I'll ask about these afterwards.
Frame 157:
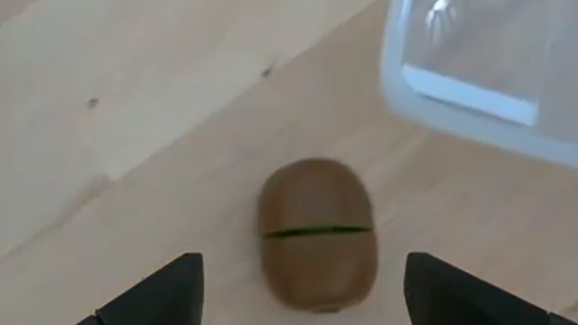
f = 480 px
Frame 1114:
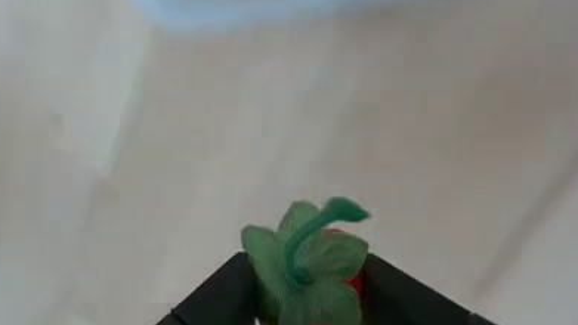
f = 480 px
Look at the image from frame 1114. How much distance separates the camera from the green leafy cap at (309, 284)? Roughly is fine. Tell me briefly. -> About 9cm.
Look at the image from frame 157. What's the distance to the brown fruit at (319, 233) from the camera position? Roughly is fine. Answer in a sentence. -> The camera is 19cm from the brown fruit at (319, 233).
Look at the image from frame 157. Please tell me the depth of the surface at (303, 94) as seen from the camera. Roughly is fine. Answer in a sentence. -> I'd say 24cm.
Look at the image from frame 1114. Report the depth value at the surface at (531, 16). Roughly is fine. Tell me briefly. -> About 19cm.
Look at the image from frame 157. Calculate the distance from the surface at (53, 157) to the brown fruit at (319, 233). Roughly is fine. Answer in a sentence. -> They're about 13cm apart.
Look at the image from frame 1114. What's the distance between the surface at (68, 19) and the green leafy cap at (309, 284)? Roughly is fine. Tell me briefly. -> Close to 21cm.
